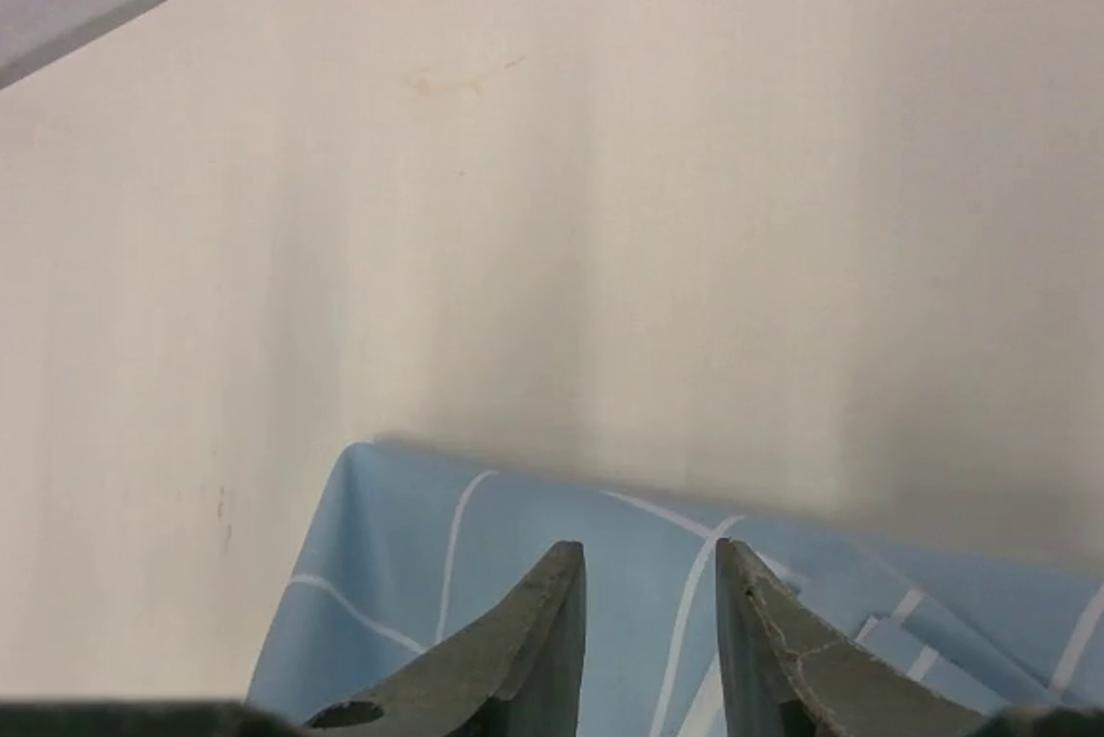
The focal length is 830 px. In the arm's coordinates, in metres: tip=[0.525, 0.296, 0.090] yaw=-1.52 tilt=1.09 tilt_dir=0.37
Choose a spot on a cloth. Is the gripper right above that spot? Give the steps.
Cloth: at (1007, 632)
Spot straight below the gripper: (792, 554)
Offset right in the picture: about 0.051 m
Offset up in the picture: about -0.017 m
Picture right, in the arm's axes = (cos(yaw), sin(yaw)) = (cos(-1.52), sin(-1.52)) = (0.051, -0.999)
Picture up, in the arm's axes = (-sin(yaw), cos(yaw)) = (0.999, 0.051)
Move = offset right * picture right + offset up * picture up = 0.051 * (0.051, -0.999) + (-0.017) * (0.999, 0.051) = (-0.014, -0.052) m
Goal = tip + move = (0.525, 0.296) + (-0.014, -0.052) = (0.511, 0.244) m
Length of the move = sqrt((-0.014)^2 + (-0.052)^2) = 0.054 m
Lined up (within 0.02 m)? 0.054 >= 0.02, so no
